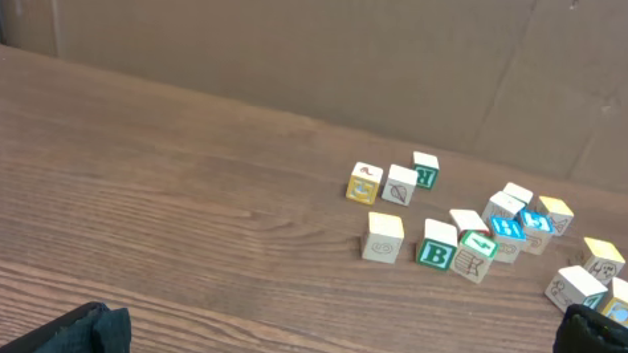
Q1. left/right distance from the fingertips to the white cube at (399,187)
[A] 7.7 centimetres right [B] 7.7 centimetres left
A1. A

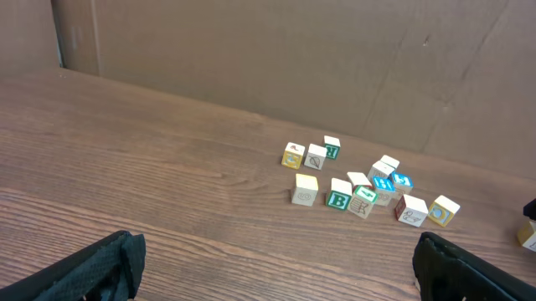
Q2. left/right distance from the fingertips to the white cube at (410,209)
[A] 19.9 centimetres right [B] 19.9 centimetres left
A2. A

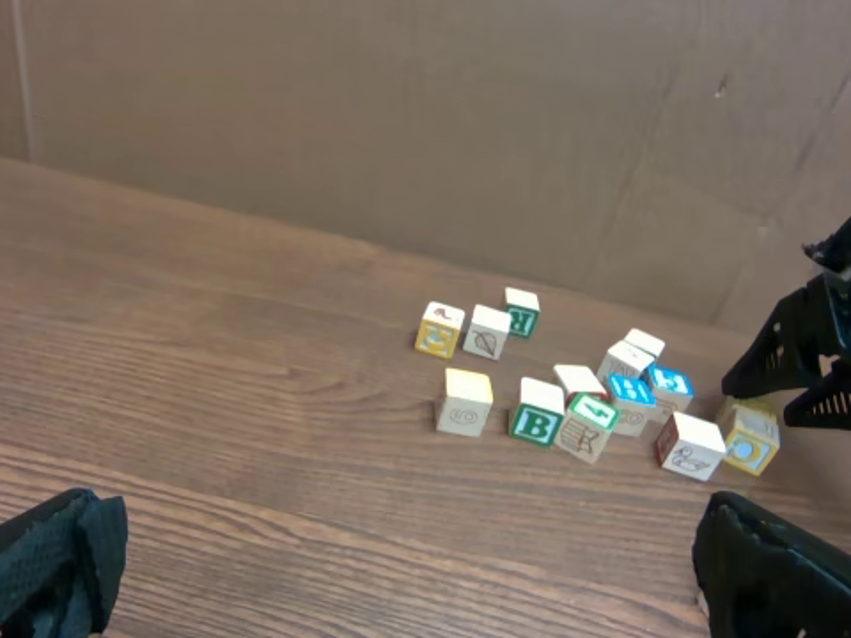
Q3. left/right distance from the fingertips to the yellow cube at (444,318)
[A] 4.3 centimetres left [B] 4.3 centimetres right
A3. B

